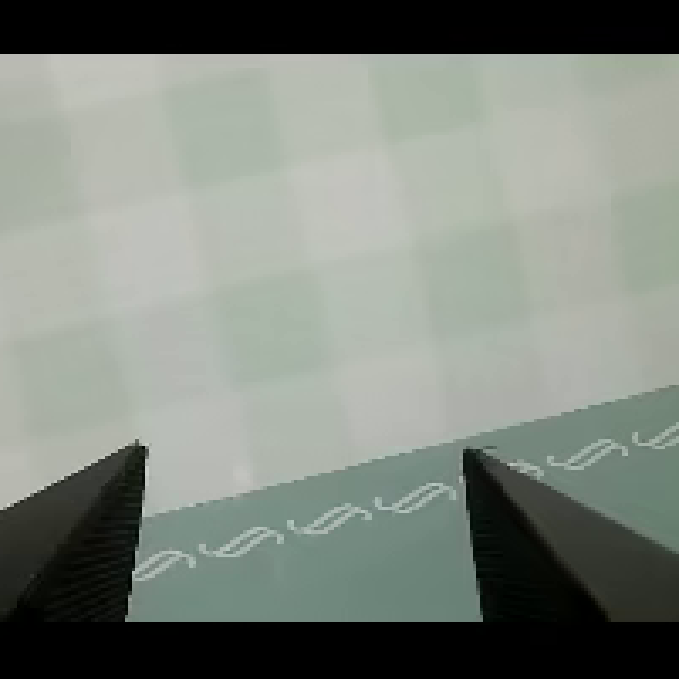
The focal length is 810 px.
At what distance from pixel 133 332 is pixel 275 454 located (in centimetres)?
7.1

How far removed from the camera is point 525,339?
315 mm

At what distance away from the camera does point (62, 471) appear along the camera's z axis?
0.30 meters

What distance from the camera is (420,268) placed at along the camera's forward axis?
12.28 inches

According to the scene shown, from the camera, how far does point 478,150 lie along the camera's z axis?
313 millimetres

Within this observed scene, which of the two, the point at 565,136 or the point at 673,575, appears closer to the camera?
the point at 673,575

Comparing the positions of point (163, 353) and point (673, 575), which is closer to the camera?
point (673, 575)

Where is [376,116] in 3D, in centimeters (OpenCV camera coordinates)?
(1.4, -8.5, 31.0)

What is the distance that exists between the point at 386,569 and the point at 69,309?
6.16 inches

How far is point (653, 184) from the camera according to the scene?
31.8 centimetres

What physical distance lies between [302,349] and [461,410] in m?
0.07

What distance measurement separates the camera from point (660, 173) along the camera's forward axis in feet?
1.04

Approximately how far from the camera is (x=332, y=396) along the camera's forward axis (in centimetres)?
31.0

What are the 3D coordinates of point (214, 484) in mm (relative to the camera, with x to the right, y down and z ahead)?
(-48, 55, 307)

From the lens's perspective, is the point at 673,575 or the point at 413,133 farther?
the point at 413,133

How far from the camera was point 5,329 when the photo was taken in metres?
0.30

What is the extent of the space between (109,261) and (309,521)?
0.12 metres

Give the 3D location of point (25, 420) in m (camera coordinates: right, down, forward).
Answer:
(-0.118, 0.031, 0.301)

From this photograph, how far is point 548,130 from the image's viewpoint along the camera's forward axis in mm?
315

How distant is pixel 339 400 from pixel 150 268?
0.286ft

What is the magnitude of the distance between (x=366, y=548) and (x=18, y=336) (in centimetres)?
15.5
